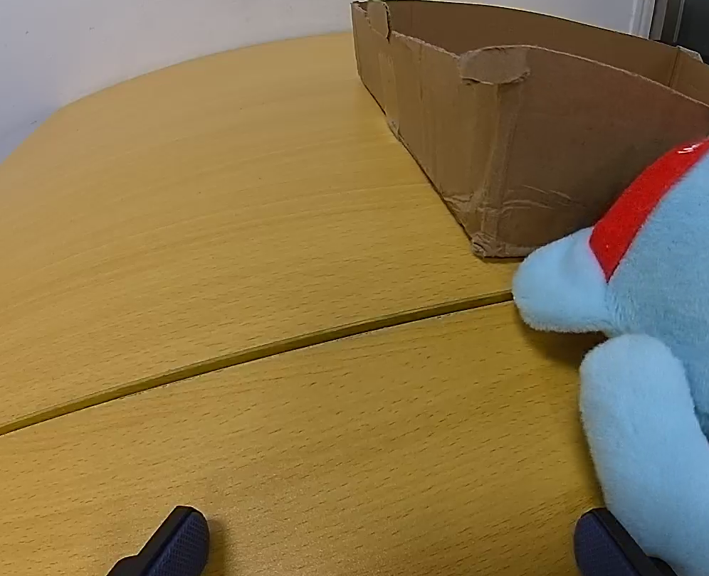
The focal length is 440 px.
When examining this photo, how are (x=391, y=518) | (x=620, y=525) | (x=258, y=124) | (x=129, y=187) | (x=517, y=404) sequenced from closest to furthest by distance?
(x=620, y=525), (x=391, y=518), (x=517, y=404), (x=129, y=187), (x=258, y=124)

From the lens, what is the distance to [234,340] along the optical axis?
0.557 feet

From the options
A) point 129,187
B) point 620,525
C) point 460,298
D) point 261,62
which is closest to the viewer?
point 620,525

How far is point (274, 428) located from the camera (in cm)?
13.8

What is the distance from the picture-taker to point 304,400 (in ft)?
0.476

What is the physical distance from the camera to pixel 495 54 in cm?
12.5

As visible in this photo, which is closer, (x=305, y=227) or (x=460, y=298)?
(x=460, y=298)

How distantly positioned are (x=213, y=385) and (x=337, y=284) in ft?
0.225

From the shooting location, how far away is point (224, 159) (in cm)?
30.9

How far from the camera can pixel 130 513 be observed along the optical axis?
116 mm

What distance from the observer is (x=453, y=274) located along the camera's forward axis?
19.0 centimetres

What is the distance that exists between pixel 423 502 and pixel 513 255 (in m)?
0.119

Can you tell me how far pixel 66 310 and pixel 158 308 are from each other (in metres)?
0.065

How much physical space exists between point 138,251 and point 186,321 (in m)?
0.079

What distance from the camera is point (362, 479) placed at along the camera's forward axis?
0.121 meters

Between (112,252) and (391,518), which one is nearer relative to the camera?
(391,518)

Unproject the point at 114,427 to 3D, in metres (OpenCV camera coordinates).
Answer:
(-0.093, 0.048, 0.142)

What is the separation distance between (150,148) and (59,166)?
14.3 centimetres

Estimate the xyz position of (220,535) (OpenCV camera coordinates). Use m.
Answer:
(-0.042, 0.071, 0.110)

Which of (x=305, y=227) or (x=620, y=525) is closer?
(x=620, y=525)

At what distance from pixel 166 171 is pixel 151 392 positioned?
218 millimetres

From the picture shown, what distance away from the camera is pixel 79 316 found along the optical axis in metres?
0.194

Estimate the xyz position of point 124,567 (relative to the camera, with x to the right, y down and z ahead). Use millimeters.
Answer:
(-51, 55, 69)
